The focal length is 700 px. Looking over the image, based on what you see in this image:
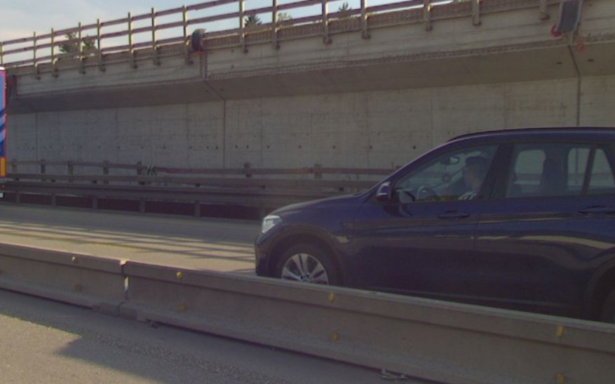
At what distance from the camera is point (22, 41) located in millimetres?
25042

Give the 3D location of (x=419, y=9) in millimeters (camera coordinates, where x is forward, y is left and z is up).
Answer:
(16182, -2515, 4060)

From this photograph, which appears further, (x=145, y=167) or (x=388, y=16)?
(x=145, y=167)

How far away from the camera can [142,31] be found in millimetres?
21186

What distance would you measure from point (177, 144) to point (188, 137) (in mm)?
573

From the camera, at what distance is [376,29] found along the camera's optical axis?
55.3 ft

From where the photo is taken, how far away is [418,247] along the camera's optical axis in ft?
18.1

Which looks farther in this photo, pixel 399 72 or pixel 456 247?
pixel 399 72

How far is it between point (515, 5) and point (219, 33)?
8.06m

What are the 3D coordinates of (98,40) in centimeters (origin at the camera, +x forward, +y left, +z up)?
(2230, 692, 485)

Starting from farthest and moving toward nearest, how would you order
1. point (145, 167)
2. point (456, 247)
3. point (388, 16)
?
point (145, 167) > point (388, 16) > point (456, 247)

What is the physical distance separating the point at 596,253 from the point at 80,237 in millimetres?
9908

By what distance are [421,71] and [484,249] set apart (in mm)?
11945

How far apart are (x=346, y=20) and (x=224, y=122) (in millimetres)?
5597

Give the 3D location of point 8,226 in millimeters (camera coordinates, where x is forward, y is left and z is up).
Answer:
(14933, 6625, -764)

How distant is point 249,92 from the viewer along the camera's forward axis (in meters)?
20.0

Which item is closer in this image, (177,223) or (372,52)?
(177,223)

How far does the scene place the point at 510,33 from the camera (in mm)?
15115

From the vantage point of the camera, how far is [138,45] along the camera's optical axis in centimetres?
2134

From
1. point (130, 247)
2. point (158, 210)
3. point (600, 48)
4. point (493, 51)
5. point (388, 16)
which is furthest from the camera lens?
point (158, 210)

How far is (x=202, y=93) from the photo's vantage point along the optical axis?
2080 centimetres

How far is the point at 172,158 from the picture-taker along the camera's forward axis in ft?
73.7

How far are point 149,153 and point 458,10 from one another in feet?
38.2
